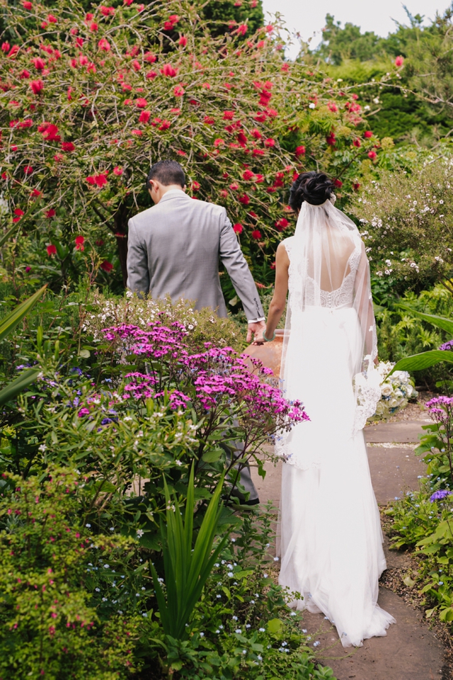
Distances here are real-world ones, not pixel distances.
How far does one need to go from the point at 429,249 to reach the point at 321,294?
168 cm

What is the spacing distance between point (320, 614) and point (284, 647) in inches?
20.8

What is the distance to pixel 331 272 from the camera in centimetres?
311

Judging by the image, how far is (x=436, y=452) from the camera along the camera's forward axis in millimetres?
3922

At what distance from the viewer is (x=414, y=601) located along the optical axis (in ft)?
9.41

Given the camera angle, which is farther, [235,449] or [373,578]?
[373,578]

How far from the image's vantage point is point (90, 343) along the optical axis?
272 cm

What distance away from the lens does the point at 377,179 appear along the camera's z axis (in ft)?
25.5

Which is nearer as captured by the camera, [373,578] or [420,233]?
[373,578]

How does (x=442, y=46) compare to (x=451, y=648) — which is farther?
(x=442, y=46)

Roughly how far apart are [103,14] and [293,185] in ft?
13.3

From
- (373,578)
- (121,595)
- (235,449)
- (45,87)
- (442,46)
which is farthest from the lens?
(442,46)

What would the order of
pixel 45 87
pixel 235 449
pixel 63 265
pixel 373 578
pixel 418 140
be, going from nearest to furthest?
pixel 235 449, pixel 373 578, pixel 45 87, pixel 63 265, pixel 418 140

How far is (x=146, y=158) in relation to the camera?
5.70 m

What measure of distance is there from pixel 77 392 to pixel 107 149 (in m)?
4.09

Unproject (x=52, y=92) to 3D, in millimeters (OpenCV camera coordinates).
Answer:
(-1654, -2355, 5738)

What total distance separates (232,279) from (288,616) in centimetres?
187

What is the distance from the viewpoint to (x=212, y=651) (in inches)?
81.4

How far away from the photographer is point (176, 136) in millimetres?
5324

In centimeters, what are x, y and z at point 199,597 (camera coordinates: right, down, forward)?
(-9, 89, 210)

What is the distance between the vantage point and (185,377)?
2395mm

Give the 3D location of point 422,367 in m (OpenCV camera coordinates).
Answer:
(0.94, 0.13, 2.88)

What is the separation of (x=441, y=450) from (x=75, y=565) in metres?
2.41
